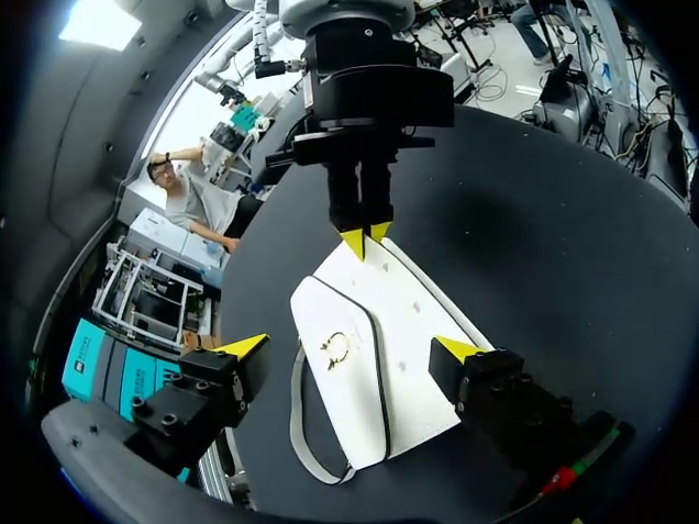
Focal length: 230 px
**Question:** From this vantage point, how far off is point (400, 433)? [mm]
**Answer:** approximately 121 mm

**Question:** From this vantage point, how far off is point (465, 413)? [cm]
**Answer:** approximately 6.4 cm

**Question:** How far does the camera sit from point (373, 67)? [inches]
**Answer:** approximately 3.0 in

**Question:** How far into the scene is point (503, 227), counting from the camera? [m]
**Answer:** approximately 0.173 m

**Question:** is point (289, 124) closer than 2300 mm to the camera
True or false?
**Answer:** true

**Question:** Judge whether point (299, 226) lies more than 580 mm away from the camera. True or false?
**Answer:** false

